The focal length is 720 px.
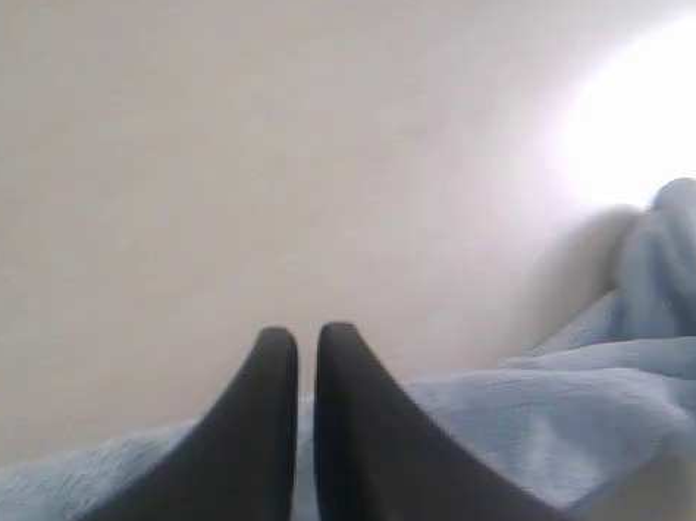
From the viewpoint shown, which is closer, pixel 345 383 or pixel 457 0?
pixel 345 383

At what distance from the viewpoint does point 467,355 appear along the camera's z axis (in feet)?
1.432

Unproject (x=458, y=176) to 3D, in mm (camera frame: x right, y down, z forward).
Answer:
(73, -55, 480)

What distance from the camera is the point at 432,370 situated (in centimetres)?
41.7

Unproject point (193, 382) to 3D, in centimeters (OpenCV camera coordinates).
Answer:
(-7.1, 5.6, 33.1)

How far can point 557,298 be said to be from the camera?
49.3 cm

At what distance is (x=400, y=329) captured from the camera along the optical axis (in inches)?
16.20

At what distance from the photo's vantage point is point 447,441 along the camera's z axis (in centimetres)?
8.1

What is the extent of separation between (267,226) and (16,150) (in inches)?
5.05

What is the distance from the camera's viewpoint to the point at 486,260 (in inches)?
18.52

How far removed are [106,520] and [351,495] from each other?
0.081ft

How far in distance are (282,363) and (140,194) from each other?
26.9cm

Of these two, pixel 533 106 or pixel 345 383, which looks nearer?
pixel 345 383

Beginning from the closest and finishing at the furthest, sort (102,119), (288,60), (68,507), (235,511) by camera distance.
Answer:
(235,511) → (68,507) → (102,119) → (288,60)

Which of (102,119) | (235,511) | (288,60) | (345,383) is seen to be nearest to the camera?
(235,511)

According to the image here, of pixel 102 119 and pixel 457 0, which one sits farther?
pixel 457 0

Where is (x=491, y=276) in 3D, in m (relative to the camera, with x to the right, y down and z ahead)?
(0.091, 0.010, 0.469)

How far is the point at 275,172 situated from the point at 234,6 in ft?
0.362

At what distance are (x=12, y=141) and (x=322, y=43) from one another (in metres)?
0.208

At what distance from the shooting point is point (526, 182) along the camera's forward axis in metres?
0.509

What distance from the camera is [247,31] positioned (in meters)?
0.424

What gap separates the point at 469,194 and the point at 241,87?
168 millimetres

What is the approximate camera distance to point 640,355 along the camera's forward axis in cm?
41.8
